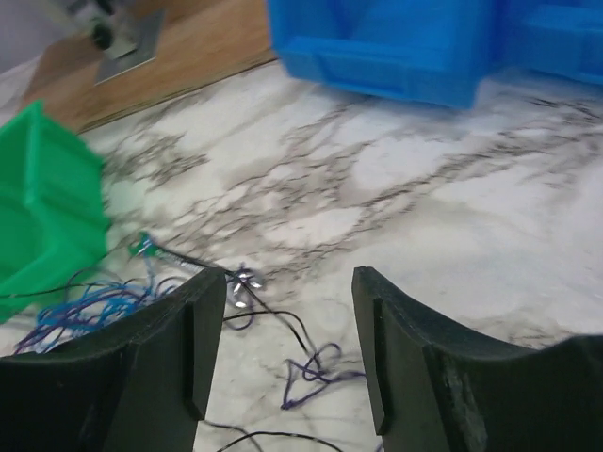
[request] Could you estimate how far pixel (382, 280) is from the camera? A rough figure will do. Answer in a sentence.
[reply] The depth is 5 inches.
[request] Pixel (221, 196) and pixel (114, 59): distance? A rough figure will do. Answer in a sentence.
[reply] I'd say 12 inches.
[request] Out of pixel (114, 59) and pixel (387, 30), which is closer in? Answer in a sentence.
[reply] Pixel (387, 30) sits closer.
[request] what depth is pixel (349, 234) at
A rough figure will do. Answer in a sentence.
[reply] The depth is 10 inches.
